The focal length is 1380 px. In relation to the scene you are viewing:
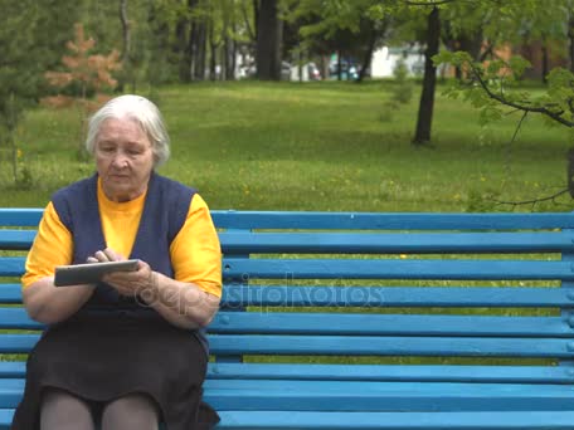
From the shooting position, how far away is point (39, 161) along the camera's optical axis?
20867mm

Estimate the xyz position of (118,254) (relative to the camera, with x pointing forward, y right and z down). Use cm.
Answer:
(398, -48, 11)

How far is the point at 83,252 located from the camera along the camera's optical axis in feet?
13.5

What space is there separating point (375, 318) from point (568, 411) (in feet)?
2.25

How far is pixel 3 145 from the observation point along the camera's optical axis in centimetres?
1857

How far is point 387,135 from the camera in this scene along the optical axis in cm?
2789

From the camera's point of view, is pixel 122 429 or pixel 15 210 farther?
pixel 15 210

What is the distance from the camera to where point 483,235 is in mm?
4576

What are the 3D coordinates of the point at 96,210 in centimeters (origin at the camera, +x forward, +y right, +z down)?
(419, -58, -1)

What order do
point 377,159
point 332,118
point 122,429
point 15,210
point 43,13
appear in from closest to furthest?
point 122,429, point 15,210, point 43,13, point 377,159, point 332,118

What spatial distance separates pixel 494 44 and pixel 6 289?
18.7 metres

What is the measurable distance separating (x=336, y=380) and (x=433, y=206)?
10370 mm

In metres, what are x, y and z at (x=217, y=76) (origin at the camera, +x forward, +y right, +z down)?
(76.13, -3.85, -7.66)

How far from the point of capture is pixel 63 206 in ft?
13.7

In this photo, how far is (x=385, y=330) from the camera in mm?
4531

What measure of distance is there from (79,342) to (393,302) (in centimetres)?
107

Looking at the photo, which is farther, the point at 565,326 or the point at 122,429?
the point at 565,326

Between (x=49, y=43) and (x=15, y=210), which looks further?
(x=49, y=43)

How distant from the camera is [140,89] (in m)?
29.3

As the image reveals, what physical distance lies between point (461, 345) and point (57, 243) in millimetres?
1366

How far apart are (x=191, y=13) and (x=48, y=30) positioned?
25.1 metres

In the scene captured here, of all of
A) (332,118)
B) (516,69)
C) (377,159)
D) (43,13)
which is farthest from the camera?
(332,118)

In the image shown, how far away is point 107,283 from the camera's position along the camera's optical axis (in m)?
4.01
